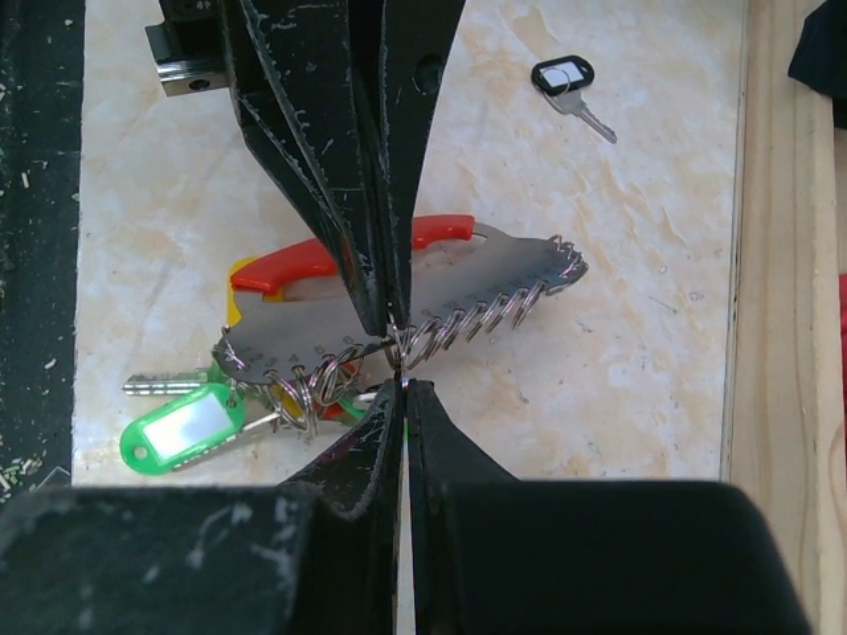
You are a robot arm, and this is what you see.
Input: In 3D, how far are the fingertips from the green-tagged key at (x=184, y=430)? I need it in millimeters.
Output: Estimated at 96 mm.
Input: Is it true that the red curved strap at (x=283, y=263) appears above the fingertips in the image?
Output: Yes.
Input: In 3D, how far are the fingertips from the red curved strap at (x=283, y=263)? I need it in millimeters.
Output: Estimated at 87 mm.
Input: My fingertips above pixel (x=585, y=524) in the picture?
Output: Yes.
